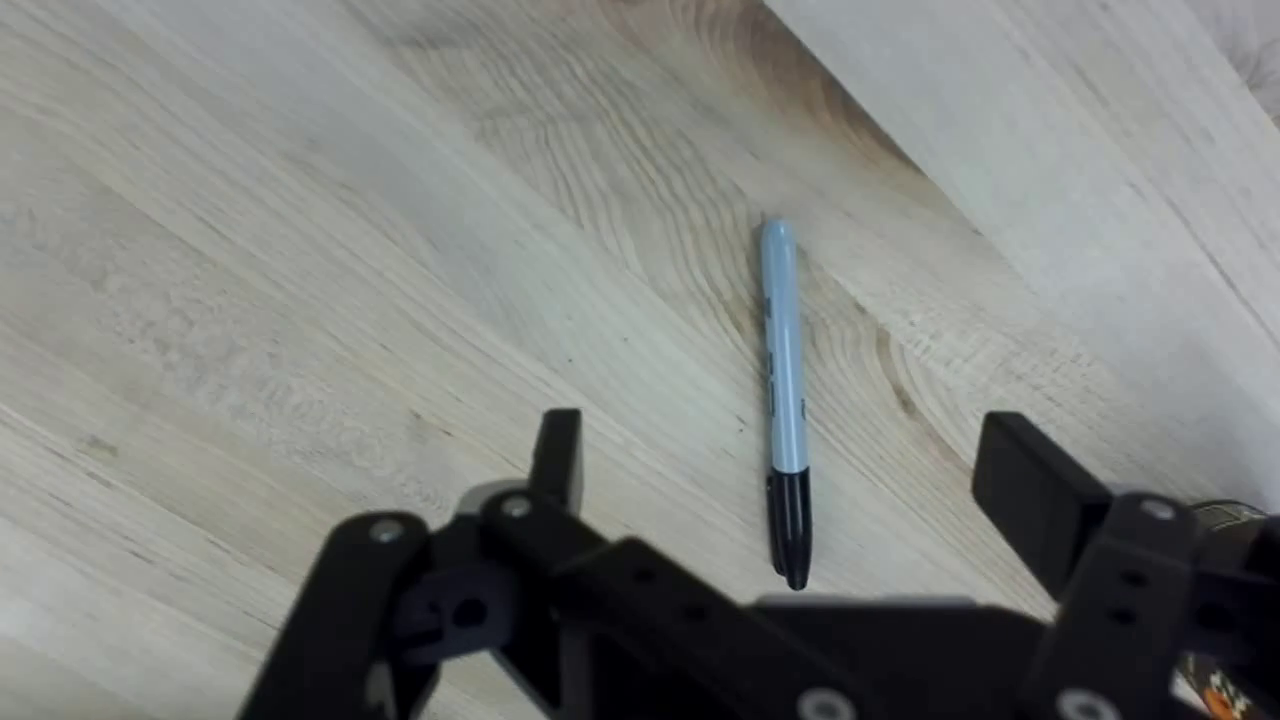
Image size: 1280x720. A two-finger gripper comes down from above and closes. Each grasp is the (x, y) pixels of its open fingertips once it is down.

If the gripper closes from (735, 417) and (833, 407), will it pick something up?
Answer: Yes

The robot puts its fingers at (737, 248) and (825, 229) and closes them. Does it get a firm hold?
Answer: No

